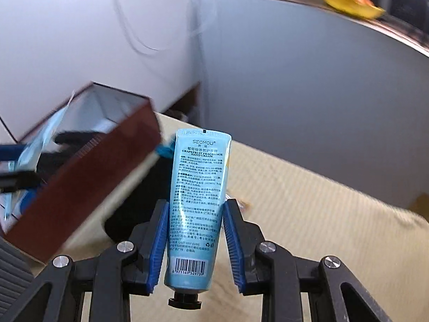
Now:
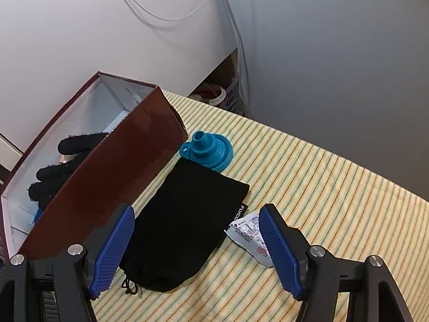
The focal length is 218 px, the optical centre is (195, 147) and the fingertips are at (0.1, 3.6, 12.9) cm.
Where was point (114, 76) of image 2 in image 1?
[108, 87]
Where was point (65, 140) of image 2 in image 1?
[61, 134]
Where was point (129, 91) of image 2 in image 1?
[119, 101]
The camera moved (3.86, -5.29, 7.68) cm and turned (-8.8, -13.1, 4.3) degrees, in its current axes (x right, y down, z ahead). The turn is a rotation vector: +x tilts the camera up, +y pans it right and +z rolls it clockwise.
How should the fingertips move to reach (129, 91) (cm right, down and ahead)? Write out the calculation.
Match in image 1: (119, 101)
Lens distortion: small
Corrected for the turn = (119, 101) rotated by (8.8, 13.1, -4.3) degrees = (165, 72)
Shift in x = 165 - 129 = 36 px
Pixels from centre = 165 - 195 = -30 px
Depth = (focal length * move right - pixels from centre * move ahead) / shift = (218 * 3.86 - (-30) * 7.68) / 36 = (841.48 - (-230.4)) / 36 = 1071.88 / 36 = 29.8 cm
Right of the camera ≈ -9.5 cm
Down from the camera ≈ -8.0 cm
Offset = (right, down, depth) - fingertips = (-9.5, -8.0, 29.8) - (0.1, 3.6, 12.9) = (-9.6, -11.6, 16.9) cm
Would closing now pinch that exact spot? no
